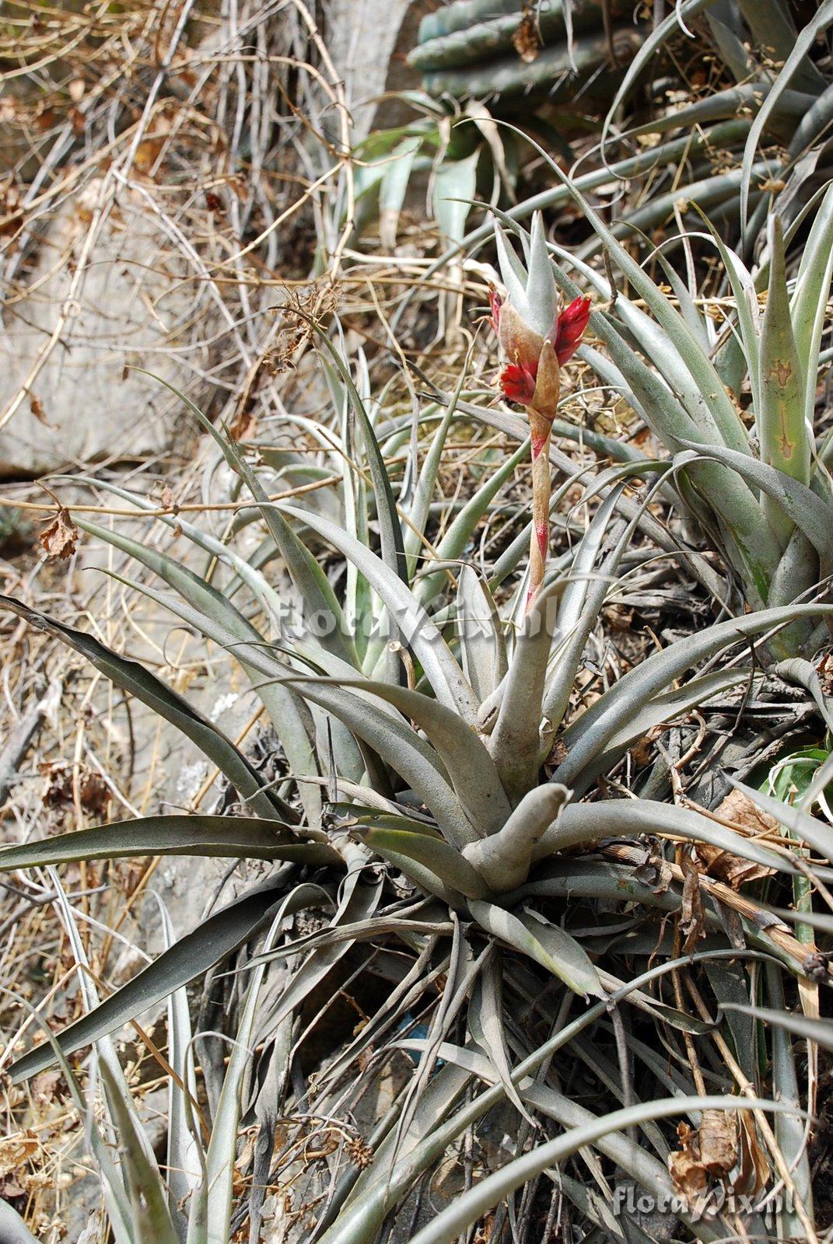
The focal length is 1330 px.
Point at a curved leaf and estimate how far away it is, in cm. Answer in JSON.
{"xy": [171, 972], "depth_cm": 60.1}
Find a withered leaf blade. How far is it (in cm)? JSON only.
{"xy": [691, 908], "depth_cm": 54.9}
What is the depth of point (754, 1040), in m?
0.56
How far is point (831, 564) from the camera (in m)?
0.65
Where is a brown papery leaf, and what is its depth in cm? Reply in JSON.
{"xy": [745, 826], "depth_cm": 58.7}
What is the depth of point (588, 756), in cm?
59.5
